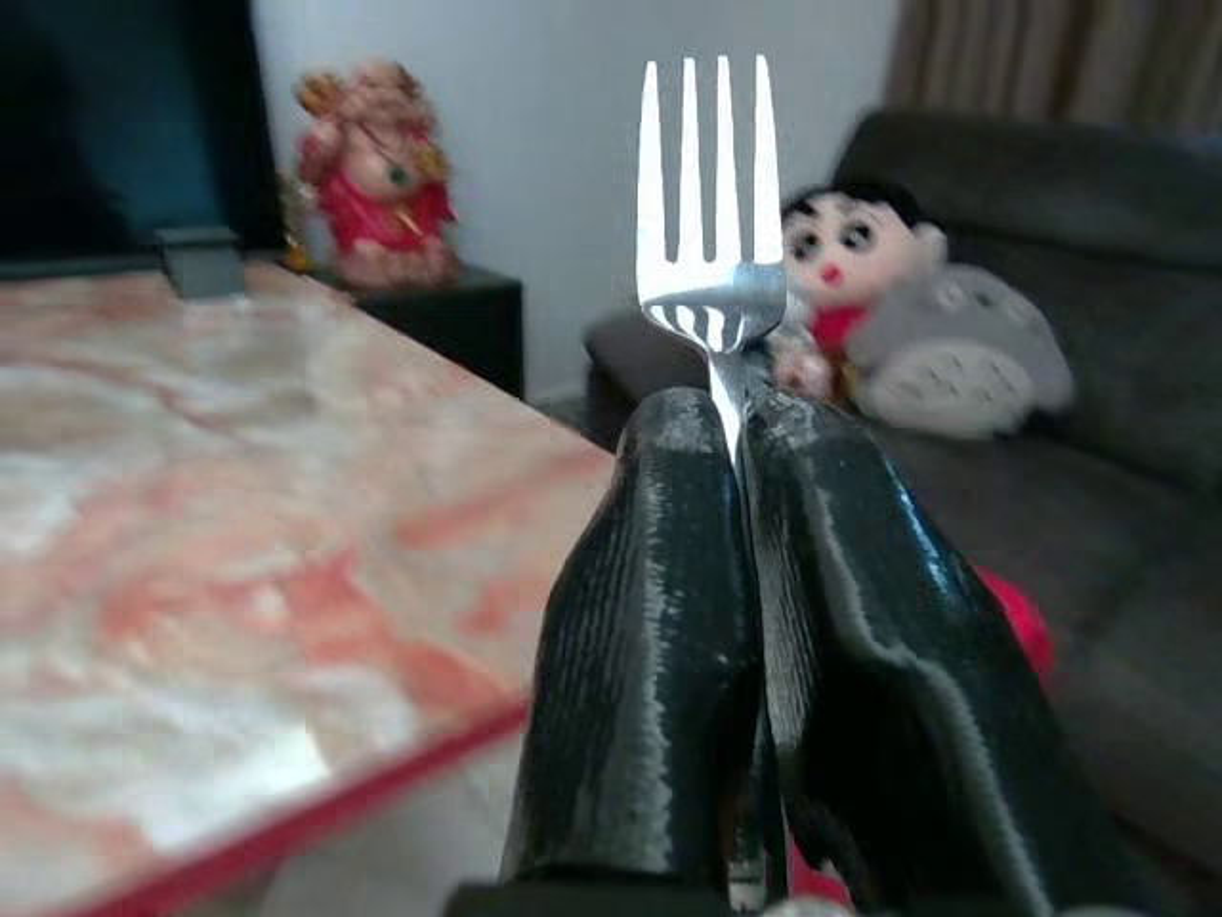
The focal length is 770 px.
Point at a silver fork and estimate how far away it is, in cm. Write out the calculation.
Position in the image: (722, 304)
Edge pixels: (636, 264), (779, 264)
Apparent size = 779 − 636 = 143 px
Physical size ≈ 2.1 cm
Depth = focal length × physical size ÷ apparent size = 770 × 2.1 ÷ 143 = 11.3 cm
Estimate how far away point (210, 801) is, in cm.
21.6
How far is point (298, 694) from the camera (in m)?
0.257
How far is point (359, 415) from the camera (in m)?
0.490
